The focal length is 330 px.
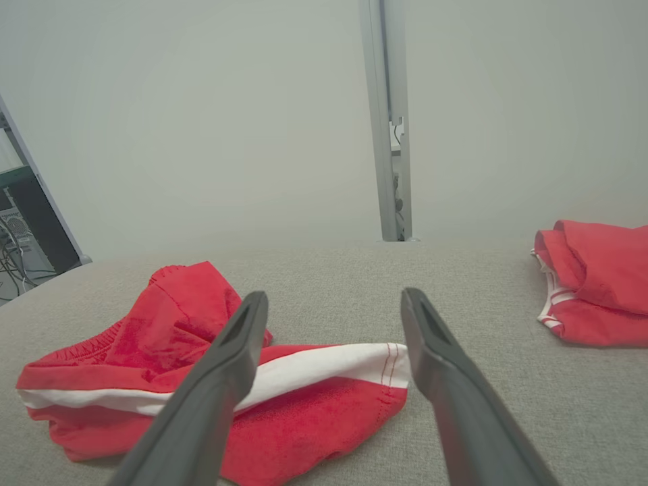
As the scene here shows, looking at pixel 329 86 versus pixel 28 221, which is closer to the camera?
pixel 329 86

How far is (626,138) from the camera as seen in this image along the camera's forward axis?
1.934 feet

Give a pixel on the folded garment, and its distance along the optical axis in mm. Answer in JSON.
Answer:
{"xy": [647, 284], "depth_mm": 243}

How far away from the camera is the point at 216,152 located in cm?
80.9

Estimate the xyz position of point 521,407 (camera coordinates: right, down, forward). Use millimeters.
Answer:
(124, 103, 196)

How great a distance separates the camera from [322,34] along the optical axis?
65.5cm

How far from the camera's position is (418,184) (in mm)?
728

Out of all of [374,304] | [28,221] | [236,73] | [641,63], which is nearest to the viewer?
[374,304]

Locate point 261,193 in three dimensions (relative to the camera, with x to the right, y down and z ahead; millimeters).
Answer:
(-152, -119, 824)

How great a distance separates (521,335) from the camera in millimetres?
252

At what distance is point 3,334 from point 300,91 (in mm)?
632

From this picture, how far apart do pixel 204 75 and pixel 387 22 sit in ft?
1.282

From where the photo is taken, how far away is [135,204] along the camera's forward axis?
3.070 feet

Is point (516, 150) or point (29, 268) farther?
point (29, 268)

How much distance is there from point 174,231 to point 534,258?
34.32 inches

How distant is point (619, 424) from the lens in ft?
0.580

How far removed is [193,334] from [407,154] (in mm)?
606

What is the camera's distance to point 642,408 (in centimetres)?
18.2
